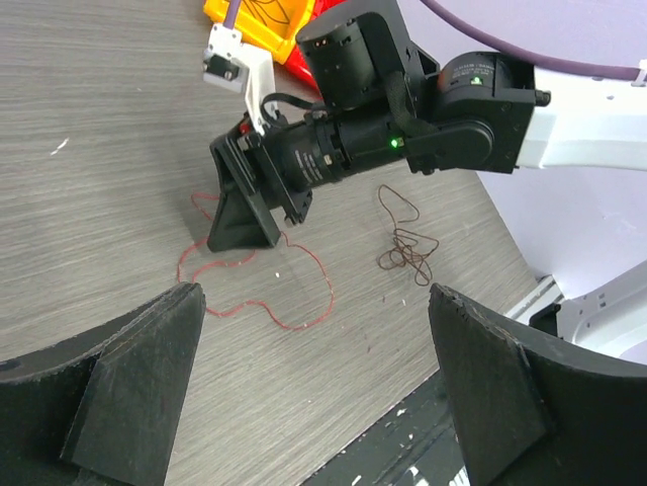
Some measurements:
Please verify whether the lens is less than 26 inches from pixel (382, 127). Answer: Yes.
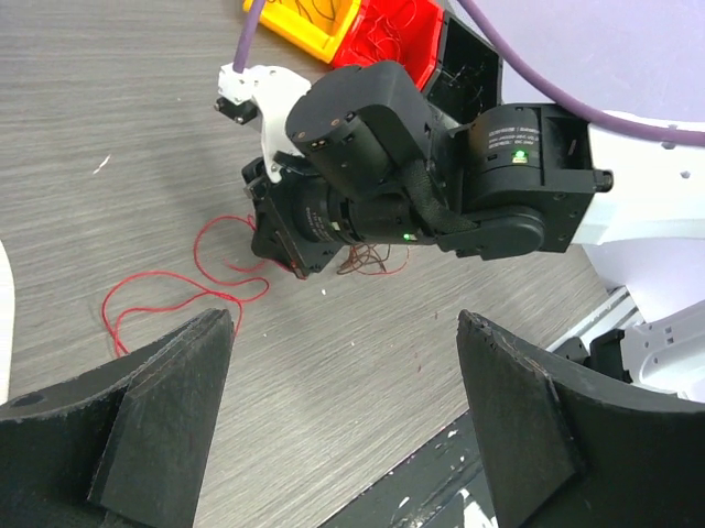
Please verify whether the lens is less than 5 inches from pixel (291, 136). Answer: No.
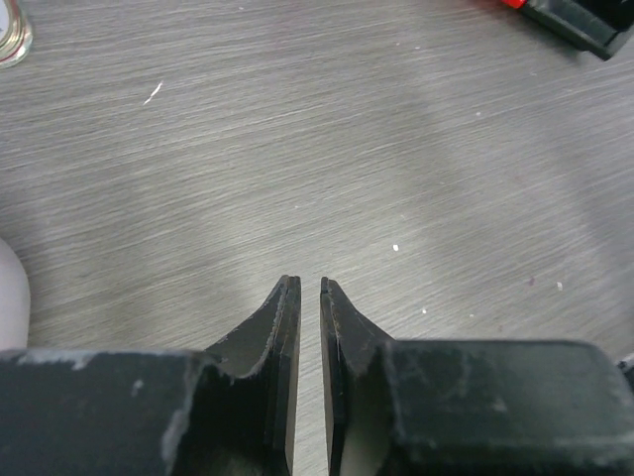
Please verify whether the lens is less than 6 inches from pixel (58, 138). Answer: No.
